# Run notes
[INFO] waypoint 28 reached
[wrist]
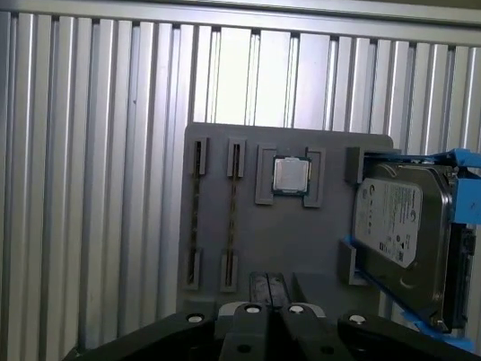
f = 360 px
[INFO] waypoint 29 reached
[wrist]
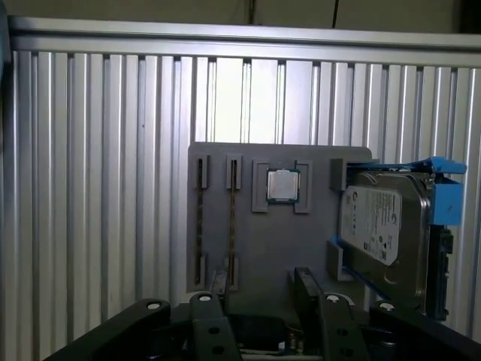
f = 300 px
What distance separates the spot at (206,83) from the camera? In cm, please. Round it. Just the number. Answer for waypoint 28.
35
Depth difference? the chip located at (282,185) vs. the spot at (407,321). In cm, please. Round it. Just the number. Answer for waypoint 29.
22
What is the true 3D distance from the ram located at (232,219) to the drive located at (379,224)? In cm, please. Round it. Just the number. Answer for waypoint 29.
15
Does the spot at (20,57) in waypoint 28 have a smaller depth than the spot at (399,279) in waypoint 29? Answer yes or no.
No.
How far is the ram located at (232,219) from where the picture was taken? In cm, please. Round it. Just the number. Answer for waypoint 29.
33
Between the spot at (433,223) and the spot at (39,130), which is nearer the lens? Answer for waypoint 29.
spot at (433,223)
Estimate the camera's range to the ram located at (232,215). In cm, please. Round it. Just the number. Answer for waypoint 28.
35
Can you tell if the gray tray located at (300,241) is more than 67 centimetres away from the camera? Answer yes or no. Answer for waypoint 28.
No.
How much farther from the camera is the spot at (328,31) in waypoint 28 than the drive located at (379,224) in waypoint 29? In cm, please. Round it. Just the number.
10
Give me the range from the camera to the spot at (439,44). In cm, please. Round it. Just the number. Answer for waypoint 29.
33
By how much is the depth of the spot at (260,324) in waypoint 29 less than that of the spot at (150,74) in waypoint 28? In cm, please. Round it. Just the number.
5
